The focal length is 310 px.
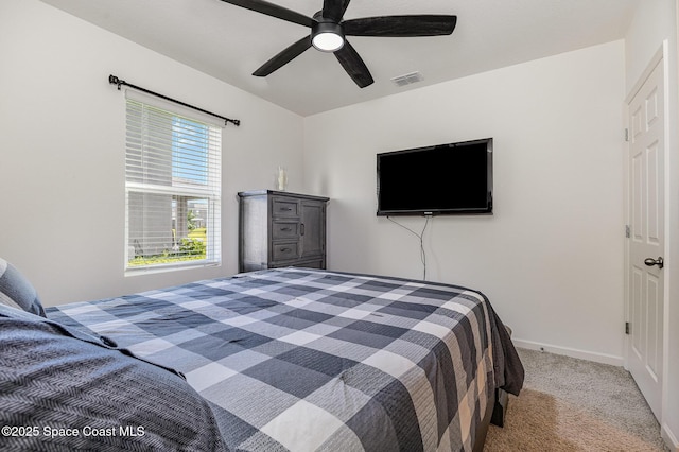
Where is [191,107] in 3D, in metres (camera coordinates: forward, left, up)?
(3.04, 1.45, 1.16)

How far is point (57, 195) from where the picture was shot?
2240 millimetres

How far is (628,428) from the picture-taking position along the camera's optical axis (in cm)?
175

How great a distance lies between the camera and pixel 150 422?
421 millimetres

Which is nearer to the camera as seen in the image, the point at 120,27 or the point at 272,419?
the point at 272,419

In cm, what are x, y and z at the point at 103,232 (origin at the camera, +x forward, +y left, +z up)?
(247, 188, -6)

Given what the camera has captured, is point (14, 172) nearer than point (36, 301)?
No

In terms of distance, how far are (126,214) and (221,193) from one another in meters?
0.93

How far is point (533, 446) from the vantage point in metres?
1.61

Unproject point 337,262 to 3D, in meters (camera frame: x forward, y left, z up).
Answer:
(4.20, 0.02, -0.50)

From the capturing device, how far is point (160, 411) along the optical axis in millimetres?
441

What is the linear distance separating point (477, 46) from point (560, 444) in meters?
2.91

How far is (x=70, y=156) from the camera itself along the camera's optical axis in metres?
2.30

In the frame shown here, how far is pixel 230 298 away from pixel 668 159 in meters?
2.50

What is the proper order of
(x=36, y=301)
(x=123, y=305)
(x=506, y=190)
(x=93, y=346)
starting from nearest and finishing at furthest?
(x=93, y=346)
(x=36, y=301)
(x=123, y=305)
(x=506, y=190)

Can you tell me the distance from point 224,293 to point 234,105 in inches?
100

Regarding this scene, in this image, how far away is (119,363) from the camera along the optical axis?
1.57ft

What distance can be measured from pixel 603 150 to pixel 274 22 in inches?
115

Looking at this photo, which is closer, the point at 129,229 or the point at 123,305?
the point at 123,305

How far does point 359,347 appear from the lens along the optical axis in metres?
0.99

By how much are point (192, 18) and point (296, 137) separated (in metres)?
2.12

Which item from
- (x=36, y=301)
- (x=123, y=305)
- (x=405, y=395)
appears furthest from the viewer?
(x=123, y=305)

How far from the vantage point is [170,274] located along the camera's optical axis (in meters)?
2.89
